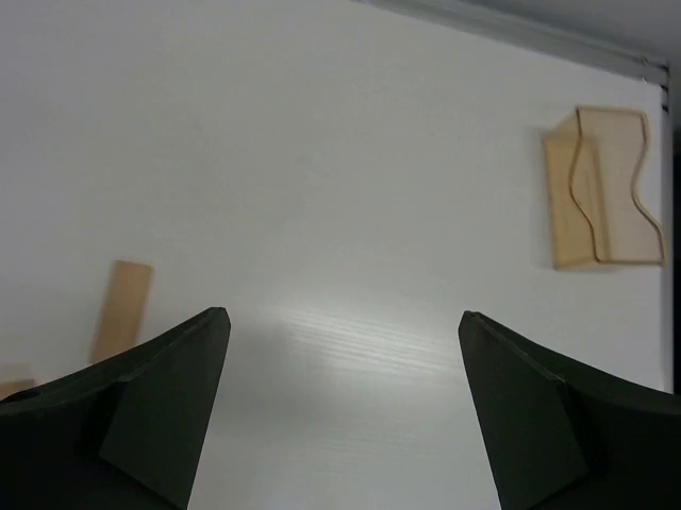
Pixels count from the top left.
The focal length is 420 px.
### Estimate how far from the lens the spot at 601,149 is. A rough figure will do.
About 18 inches

### Estimate how far from the lens the spot at 534,70 is. A rough figure will do.
About 19 inches

### Estimate how far from the lens the spot at 559,491 is. A rough figure will do.
About 3 inches

### Estimate how far from the lens the spot at 164,204 is. A rough figure will do.
About 15 inches

### Estimate how far from the lens the spot at 106,24 is. A rough figure will do.
About 16 inches

### Estimate how far from the lens the spot at 167,136 is. A rough figure will do.
About 16 inches

